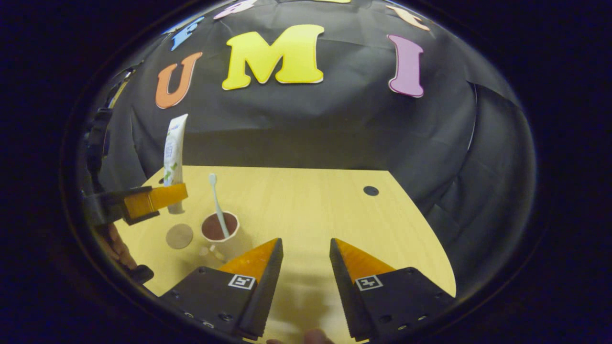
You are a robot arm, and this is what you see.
Prompt: What's the spatial distance between the spot at (293, 151) and the wooden desk at (311, 209)? Use a full sentence.
Response: Taking depth into account, the spot at (293, 151) and the wooden desk at (311, 209) are 261 millimeters apart.

Prompt: Estimate the distance between the camera and the wooden desk at (311, 209). Use a full sentence.
Response: From the lens, the wooden desk at (311, 209) is about 419 millimeters away.

Prompt: What's the depth of the spot at (276, 177) in this frame? Use a full sentence.
Response: The camera sees the spot at (276, 177) at a depth of 556 millimeters.

Prompt: Report the depth value at the spot at (293, 151). Use a full sentence.
Response: From the look of it, the spot at (293, 151) is 561 millimeters from the camera.

